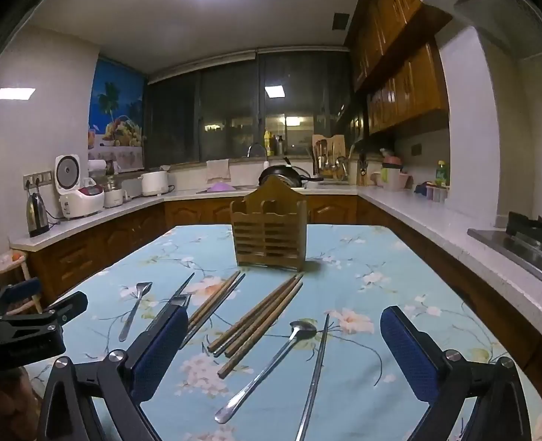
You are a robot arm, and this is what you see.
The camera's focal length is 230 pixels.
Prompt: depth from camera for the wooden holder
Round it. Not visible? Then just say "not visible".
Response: Approximately 45 cm

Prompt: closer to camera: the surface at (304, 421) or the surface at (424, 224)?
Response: The surface at (304, 421)

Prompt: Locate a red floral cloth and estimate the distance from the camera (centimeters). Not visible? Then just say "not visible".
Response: not visible

